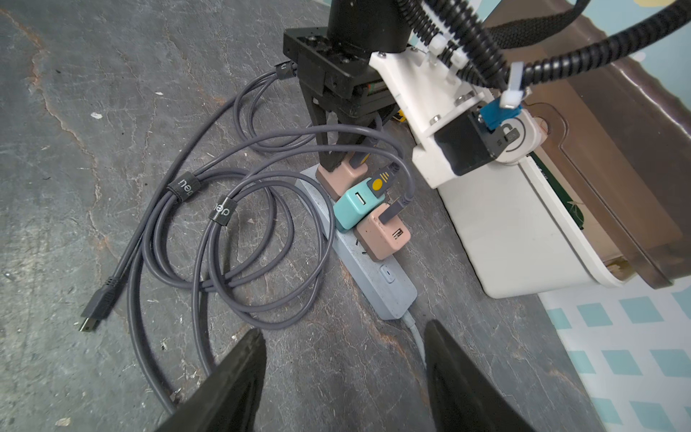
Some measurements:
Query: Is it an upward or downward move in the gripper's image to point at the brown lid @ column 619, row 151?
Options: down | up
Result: up
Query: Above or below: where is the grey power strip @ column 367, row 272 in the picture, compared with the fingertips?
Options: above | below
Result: above
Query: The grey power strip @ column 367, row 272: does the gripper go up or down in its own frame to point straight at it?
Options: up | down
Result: down
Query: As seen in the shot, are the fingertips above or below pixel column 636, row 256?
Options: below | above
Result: below
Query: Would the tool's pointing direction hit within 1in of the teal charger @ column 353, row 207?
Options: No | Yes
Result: Yes
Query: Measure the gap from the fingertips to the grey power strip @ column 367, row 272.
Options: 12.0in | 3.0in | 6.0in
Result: 6.0in
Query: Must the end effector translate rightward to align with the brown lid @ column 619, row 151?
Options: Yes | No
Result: Yes
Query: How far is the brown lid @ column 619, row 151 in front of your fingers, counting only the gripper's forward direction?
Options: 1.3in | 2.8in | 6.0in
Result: 6.0in
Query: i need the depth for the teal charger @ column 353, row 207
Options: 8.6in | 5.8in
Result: 8.6in
